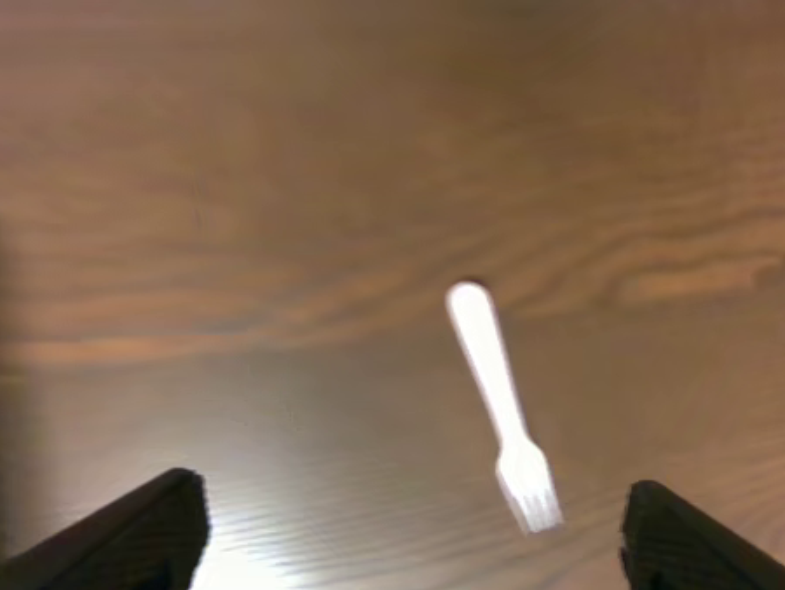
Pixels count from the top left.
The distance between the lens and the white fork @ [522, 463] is 0.361 metres.
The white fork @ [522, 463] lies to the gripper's right.
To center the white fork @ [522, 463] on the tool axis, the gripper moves 0.070 metres right and 0.167 metres down.
